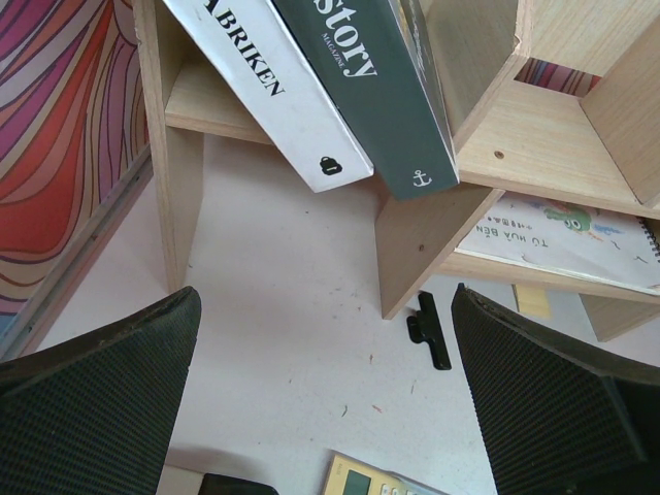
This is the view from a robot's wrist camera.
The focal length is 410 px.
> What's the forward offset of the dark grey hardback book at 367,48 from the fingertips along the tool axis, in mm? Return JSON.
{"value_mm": 90}
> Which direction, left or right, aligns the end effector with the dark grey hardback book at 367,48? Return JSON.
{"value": "right"}
